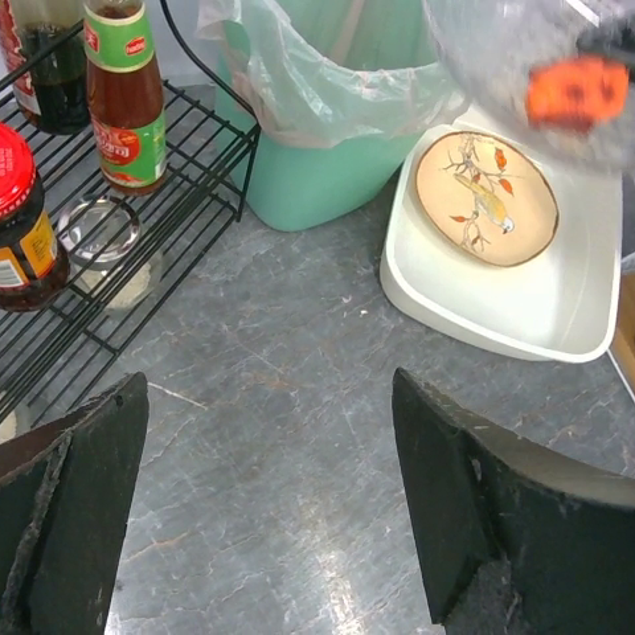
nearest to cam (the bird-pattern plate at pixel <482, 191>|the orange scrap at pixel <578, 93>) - The orange scrap
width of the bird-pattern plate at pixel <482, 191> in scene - 19.5 cm
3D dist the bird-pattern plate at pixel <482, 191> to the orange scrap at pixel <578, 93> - 45.6 cm
